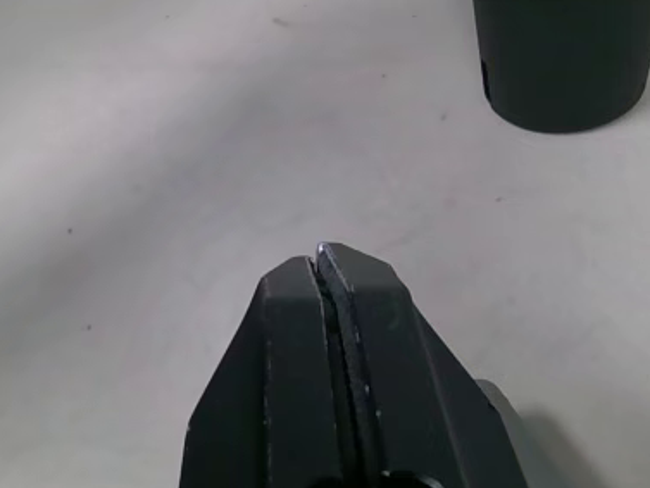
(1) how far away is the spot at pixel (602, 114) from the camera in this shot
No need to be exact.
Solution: around 26 cm
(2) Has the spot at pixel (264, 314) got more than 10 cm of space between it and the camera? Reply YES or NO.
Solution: NO
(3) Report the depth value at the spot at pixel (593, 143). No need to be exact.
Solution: around 25 cm
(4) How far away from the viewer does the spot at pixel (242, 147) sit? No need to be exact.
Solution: around 30 cm
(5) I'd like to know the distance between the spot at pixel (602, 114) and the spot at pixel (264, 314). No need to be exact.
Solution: around 22 cm
